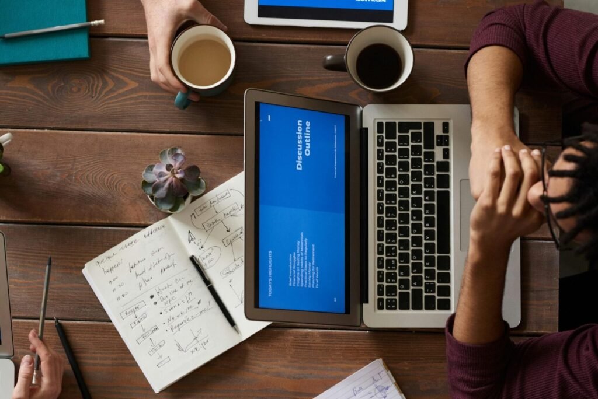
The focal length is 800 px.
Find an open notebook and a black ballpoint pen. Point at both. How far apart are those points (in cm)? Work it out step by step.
Open notebook: at (176, 288), depth ~ 116.6 cm
Black ballpoint pen: at (214, 293), depth ~ 116.5 cm
Difference across the image ~ 5.4 cm
Depth difference = 116.6 - 116.5 = 0.1 cm
Distance = sqrt(difference across the image**2 + depth difference**2) = sqrt(5.4**2 + 0.1**2) = 5.4 cm
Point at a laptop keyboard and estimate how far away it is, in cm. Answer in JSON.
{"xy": [413, 216], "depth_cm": 114.1}
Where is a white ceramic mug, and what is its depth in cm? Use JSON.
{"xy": [365, 43], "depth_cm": 113.3}
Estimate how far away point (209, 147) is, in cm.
118.6
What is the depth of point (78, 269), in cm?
117.4
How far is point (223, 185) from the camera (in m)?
1.181
